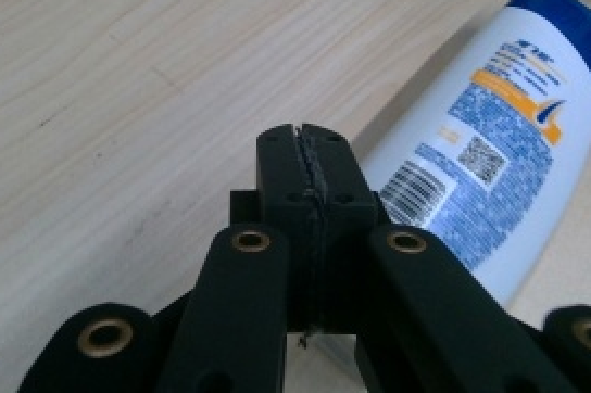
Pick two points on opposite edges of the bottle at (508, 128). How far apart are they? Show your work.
True span ≈ 5.7 cm
Endpoints: (440, 76), (577, 180)
Apparent span = √((577 - 440)² + (180 - 76)²) = 172 px
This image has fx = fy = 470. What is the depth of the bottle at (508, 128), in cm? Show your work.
Depth = focal length × true span / apparent span = 470 × 5.7 / 172 = 15.6 cm
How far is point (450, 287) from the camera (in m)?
0.060
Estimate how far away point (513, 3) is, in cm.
18.7
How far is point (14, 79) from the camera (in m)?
0.190
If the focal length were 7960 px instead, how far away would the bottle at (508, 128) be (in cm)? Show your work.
Depth = focal length × true span / apparent span = 7960 × 5.7 / 172 = 263.8 cm
